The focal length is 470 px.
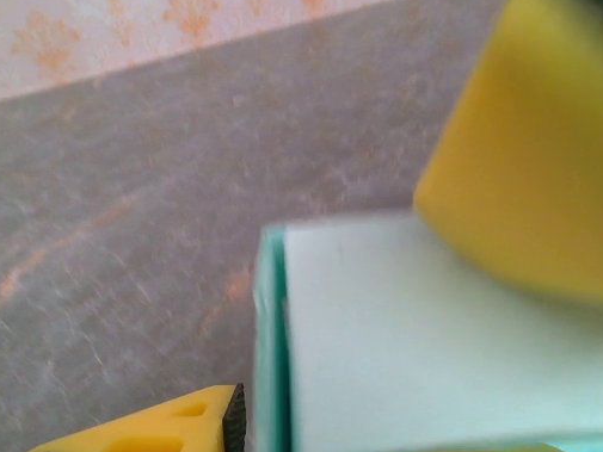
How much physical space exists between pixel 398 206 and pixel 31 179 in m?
0.23

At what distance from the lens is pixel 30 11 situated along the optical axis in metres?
0.41

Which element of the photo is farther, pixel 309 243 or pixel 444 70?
pixel 444 70

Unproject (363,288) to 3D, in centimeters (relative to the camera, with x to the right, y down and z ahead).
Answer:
(0.9, 0.9, 6.7)

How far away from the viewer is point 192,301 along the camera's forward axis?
0.20 metres

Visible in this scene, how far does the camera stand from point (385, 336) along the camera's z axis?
6.2cm

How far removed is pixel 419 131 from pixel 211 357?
20.6cm

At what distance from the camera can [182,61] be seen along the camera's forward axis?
46.1cm

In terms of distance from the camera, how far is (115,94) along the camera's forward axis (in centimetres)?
40.5

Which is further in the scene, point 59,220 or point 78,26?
point 78,26

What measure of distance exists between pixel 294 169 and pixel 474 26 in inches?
12.21

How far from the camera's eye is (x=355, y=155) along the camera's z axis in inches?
11.50

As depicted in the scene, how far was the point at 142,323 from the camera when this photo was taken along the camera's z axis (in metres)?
0.20

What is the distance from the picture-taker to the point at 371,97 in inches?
14.13

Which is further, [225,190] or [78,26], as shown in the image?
[78,26]

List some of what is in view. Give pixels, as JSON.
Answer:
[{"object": "box", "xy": [272, 425]}]

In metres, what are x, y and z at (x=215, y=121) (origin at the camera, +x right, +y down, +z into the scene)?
(-0.064, -0.078, 0.347)

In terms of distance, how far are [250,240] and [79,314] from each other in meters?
0.09
